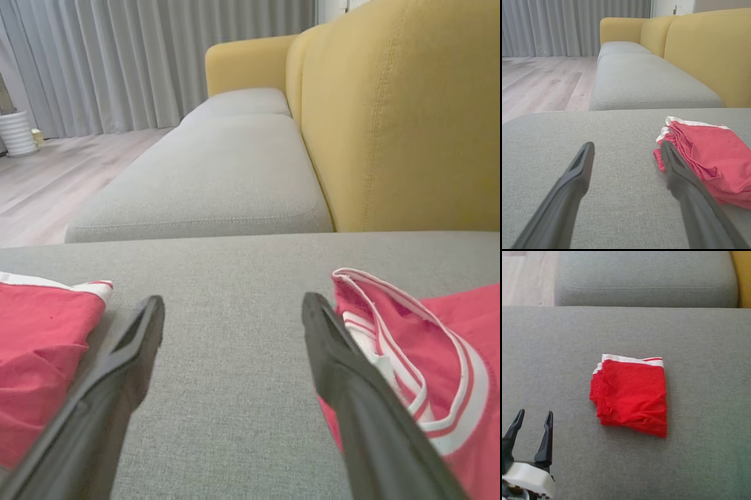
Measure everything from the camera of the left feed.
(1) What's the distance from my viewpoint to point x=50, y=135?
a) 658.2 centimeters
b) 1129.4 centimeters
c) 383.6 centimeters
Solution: c
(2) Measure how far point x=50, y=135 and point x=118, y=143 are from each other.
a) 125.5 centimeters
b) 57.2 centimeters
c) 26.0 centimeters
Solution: a
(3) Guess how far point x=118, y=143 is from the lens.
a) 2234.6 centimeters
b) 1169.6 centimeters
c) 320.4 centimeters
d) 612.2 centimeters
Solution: c
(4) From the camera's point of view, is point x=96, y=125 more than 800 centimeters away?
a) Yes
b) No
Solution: b
